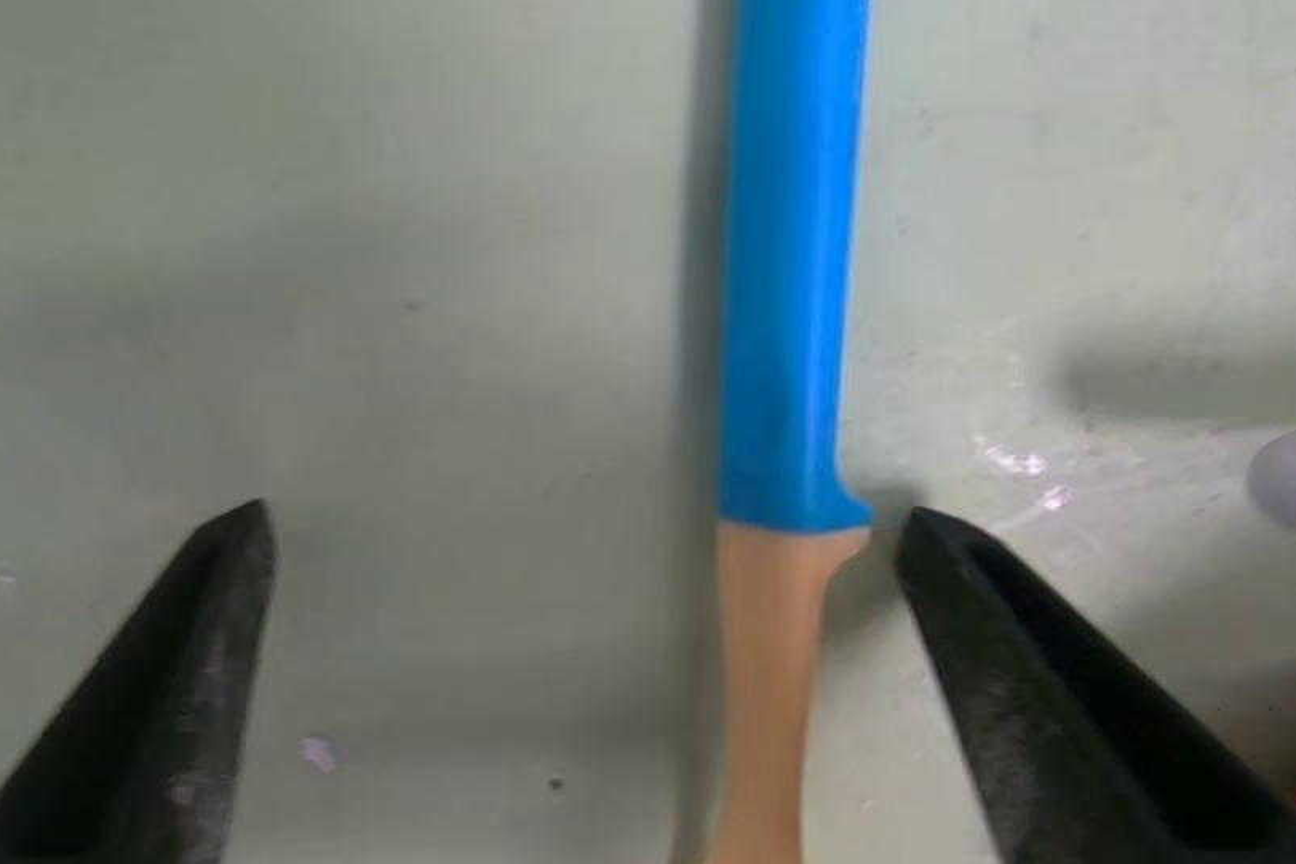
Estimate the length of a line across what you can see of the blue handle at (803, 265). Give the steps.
True size: about 1.3 cm
Edges: (724, 265), (849, 265)
Size in the image = 849 - 724 = 125 px
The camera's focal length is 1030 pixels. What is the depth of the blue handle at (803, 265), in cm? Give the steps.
Distance from the camera = focal length * true size / size in the image = 1030 * 1.3 / 125 = 10.7 cm
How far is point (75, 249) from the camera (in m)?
0.119
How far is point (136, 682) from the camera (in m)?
0.092
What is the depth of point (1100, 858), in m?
0.080
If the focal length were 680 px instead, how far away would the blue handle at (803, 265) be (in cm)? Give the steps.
Distance from the camera = focal length * true size / size in the image = 680 * 1.3 / 125 = 7.1 cm
